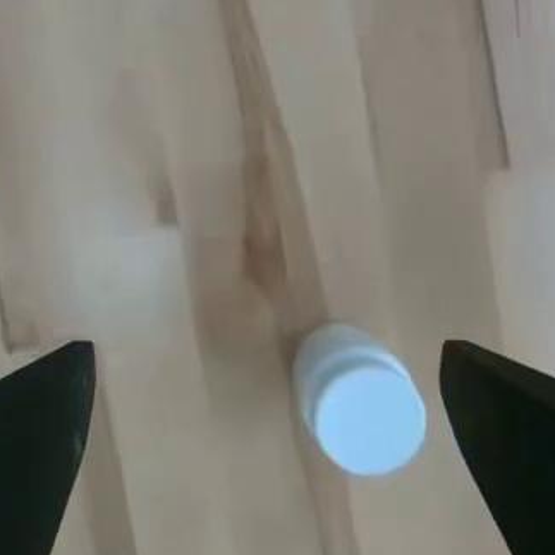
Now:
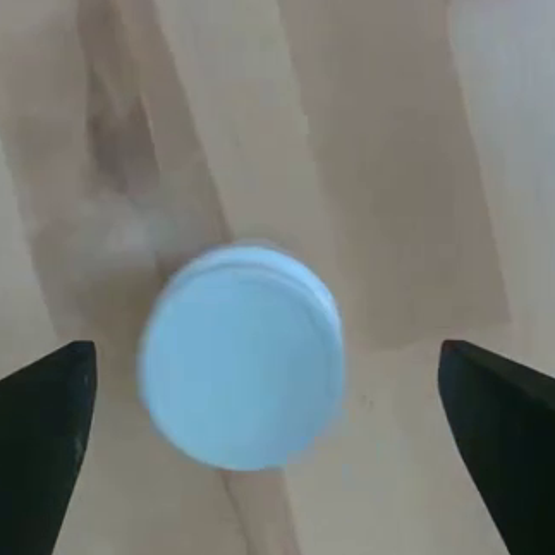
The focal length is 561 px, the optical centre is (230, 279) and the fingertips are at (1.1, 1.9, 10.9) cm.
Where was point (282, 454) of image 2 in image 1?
[380, 467]
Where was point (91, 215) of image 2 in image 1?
[238, 299]
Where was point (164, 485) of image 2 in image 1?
[267, 484]
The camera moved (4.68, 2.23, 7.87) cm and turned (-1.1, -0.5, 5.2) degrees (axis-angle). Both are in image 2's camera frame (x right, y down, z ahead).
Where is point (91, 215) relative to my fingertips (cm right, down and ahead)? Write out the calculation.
Match in image 1: (238, 299)
Lens distortion: small
Corrected for the turn = (238, 299) rotated by (1.1, 0.5, -5.2) degrees = (244, 287)
Parallax in x = 244 - 91 = 153 px
Pixels from centre = 244 - 230 = 14 px
Depth = (focal length × move right - pixels from centre × move ahead) / parallax = (561 × 4.68 - 14 × 7.87) / 153 = (2625.48 - 110.18) / 153 = 2515.3 / 153 = 16.4 cm
Right of the camera = (x - centre x) × depth / focal length = (91 - 230) × 16.4 / 561 = -4.1 cm
Down from the camera = (y - centre y) × depth / focal length = (215 - 279) × 16.4 / 561 = -1.9 cm
Offset = (right, down, depth) - fingertips = (-4.1, -1.9, 16.4) - (1.1, 1.9, 10.9) = (-5.2, -3.8, 5.5) cm
Between the fingers? no
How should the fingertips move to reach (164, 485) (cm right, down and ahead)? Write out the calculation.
Match in image 1: (267, 484)
Lens distortion: small
Corrected for the turn = (267, 484) rotated by (1.1, 0.5, -5.2) degrees = (289, 468)
Parallax in x = 289 - 164 = 125 px
Pixels from centre = 289 - 230 = 59 px
Depth = (focal length × move right - pixels from centre × move ahead) / parallax = (561 × 4.68 - 59 × 7.87) / 125 = (2625.48 - 464.33) / 125 = 2161.15 / 125 = 17.3 cm
Right of the camera = (x - centre x) × depth / focal length = (164 - 230) × 17.3 / 561 = -2.0 cm
Down from the camera = (y - centre y) × depth / focal length = (485 - 279) × 17.3 / 561 = 6.4 cm
Offset = (right, down, depth) - fingertips = (-2.0, 6.4, 17.3) - (1.1, 1.9, 10.9) = (-3.1, 4.5, 6.4) cm
Between the fingers? no
